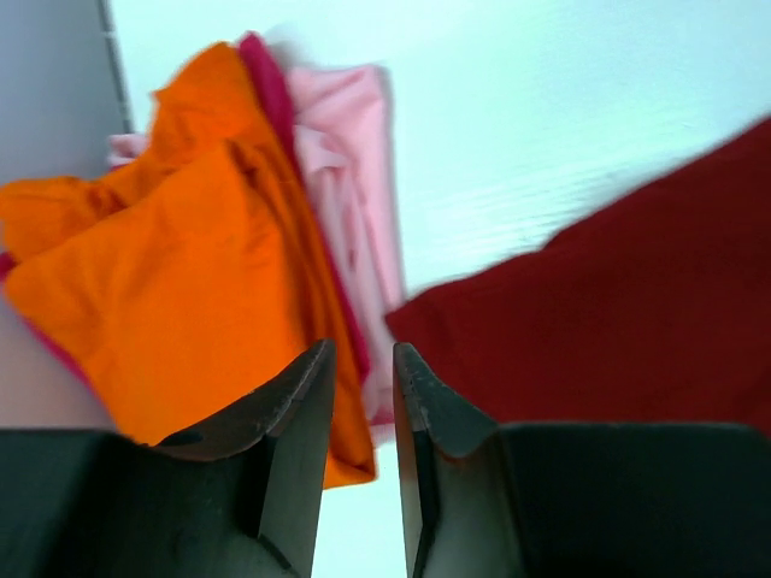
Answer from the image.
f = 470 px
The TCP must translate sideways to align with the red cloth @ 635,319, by 12.2 centimeters to the right.
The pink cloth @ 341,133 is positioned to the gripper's left.
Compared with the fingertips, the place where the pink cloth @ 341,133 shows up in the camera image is higher.
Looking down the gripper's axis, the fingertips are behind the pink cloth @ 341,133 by 15.5 centimeters.
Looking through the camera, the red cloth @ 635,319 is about 21.4 centimeters away.
